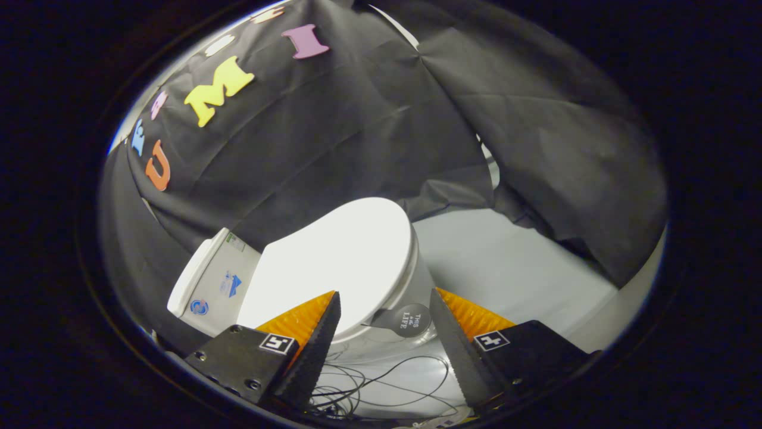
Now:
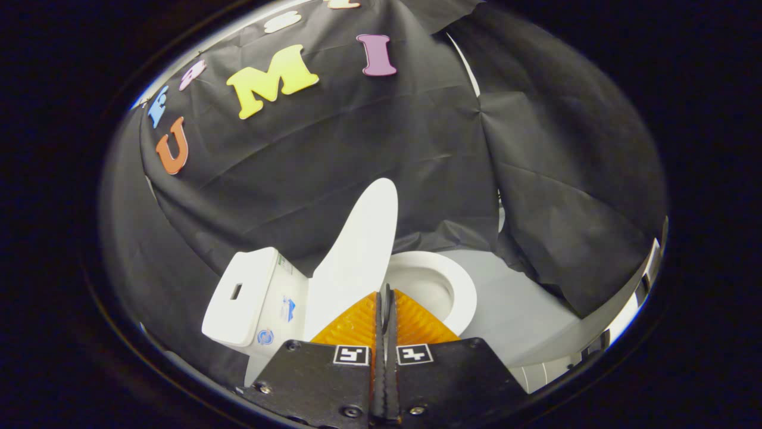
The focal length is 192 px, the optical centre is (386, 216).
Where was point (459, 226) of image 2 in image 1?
[445, 184]
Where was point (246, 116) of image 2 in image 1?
[204, 123]
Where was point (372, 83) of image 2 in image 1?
[307, 64]
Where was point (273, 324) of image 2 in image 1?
[210, 296]
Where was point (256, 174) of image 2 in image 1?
[227, 171]
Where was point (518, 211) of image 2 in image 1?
[499, 146]
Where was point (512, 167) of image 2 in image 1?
[474, 98]
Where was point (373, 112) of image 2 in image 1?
[312, 86]
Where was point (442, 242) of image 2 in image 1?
[430, 206]
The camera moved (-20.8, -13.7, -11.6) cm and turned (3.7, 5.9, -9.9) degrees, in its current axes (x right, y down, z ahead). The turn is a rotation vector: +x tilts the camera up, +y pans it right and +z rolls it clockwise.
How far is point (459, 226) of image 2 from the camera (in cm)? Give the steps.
Same point in image 1: (445, 184)
Lens distortion: small
Without the rotation = (445, 184) rotated by (-3.7, -5.9, 9.9) degrees = (427, 206)
Disparity in x = 427 - 459 = -32 px
Pixels from centre = 427 - 386 = 41 px
Depth = (focal length * move right - pixels from centre * move ahead) / disparity = (192 * (-20.8) - 41 * (-11.6)) / (-32) = (-3993.6 - (-475.6)) / (-32) = -3518 / (-32) = 109.9 cm
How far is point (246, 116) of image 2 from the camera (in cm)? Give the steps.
Same point in image 1: (204, 123)
Lens distortion: too large to triangulate
Depth: about 55.4 cm
